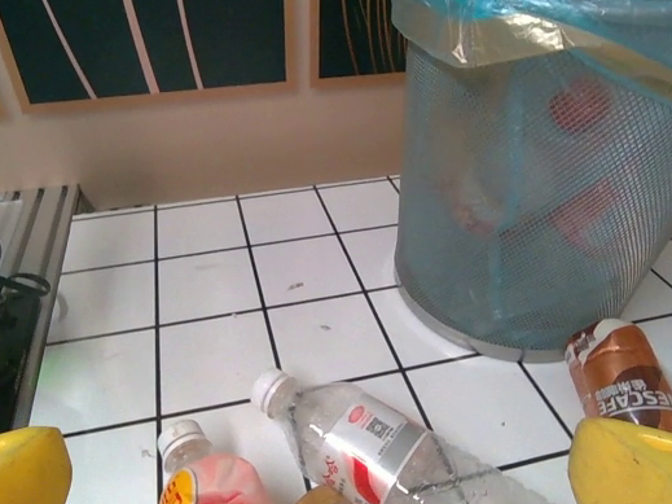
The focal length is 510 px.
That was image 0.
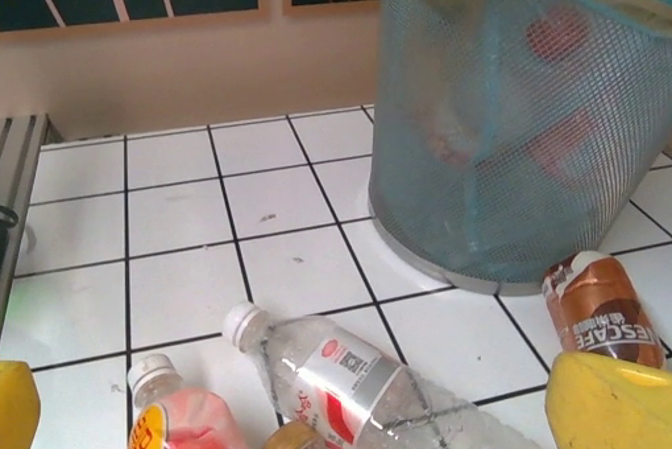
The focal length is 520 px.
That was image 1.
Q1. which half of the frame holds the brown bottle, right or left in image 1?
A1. right

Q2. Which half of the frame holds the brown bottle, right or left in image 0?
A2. right

